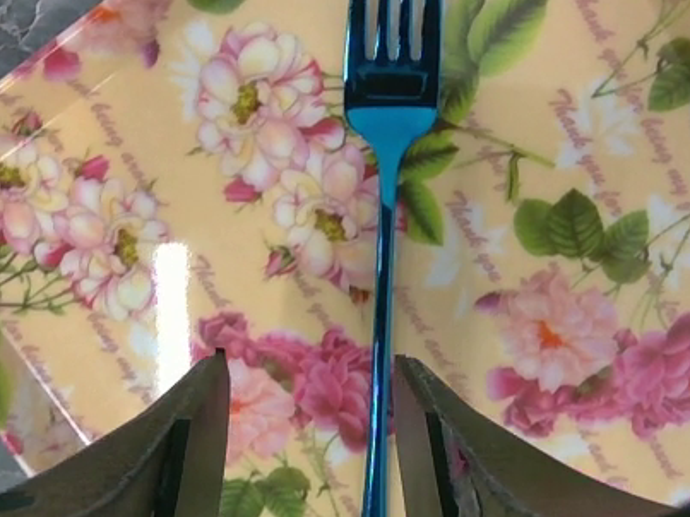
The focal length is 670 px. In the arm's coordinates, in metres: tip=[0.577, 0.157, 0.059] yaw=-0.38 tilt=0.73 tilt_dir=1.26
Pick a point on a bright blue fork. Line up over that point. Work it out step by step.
Bright blue fork: at (392, 88)
Where the gripper would land: (319, 338)
Error right in the picture ≈ 0.018 m
Error up in the picture ≈ 0.064 m
Picture right, in the arm's axes = (cos(yaw), sin(yaw)) = (cos(-0.38), sin(-0.38)) = (0.929, -0.371)
Picture up, in the arm's axes = (-sin(yaw), cos(yaw)) = (0.371, 0.929)
Move = error right × picture right + error up × picture up = 0.018 × (0.929, -0.371) + 0.064 × (0.371, 0.929) = (0.040, 0.053) m
Target = tip + move = (0.577, 0.157) + (0.040, 0.053) = (0.617, 0.210) m
Distance to move = √(0.040² + 0.053²) = 0.066 m
Lined up already (within 0.02 m)? 0.066 ≥ 0.02, so no
